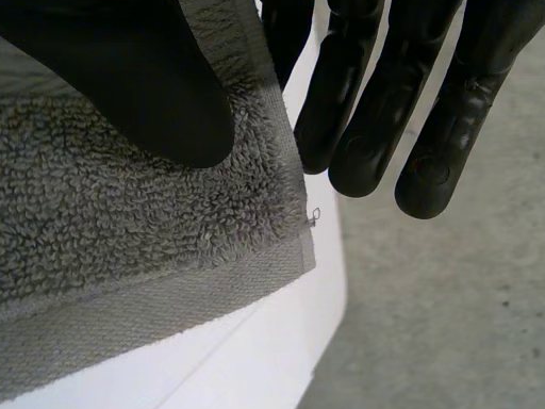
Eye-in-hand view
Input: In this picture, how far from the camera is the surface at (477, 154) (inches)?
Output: Looks like 19.5 inches.
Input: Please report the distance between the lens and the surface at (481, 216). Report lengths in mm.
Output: The camera is 508 millimetres from the surface at (481, 216).
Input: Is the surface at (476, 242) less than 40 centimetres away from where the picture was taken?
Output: No.
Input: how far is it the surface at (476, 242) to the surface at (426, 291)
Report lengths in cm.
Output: I'd say 9.5 centimetres.
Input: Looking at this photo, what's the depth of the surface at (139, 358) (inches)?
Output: About 8.6 inches from the camera.
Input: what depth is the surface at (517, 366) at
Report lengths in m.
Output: About 0.529 metres.
